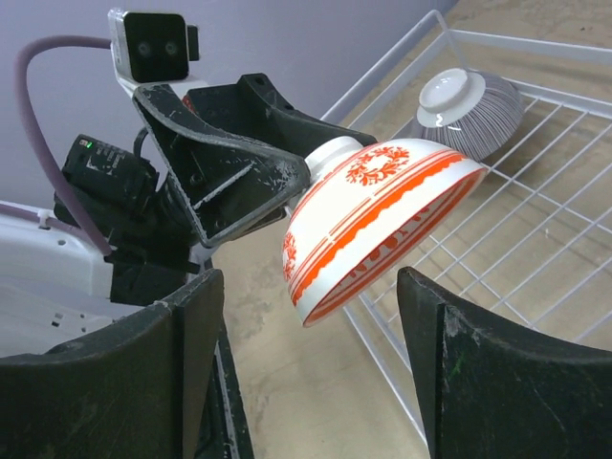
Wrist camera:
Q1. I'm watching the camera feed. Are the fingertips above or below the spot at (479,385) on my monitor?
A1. In the photo, the fingertips are above the spot at (479,385).

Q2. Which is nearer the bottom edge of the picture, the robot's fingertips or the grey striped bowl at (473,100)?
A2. The robot's fingertips are nearer the bottom of the picture than the grey striped bowl at (473,100).

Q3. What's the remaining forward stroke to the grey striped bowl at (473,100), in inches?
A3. Close to 9.3in.

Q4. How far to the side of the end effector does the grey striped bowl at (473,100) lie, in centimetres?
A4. I'd say 15.3cm to the right.

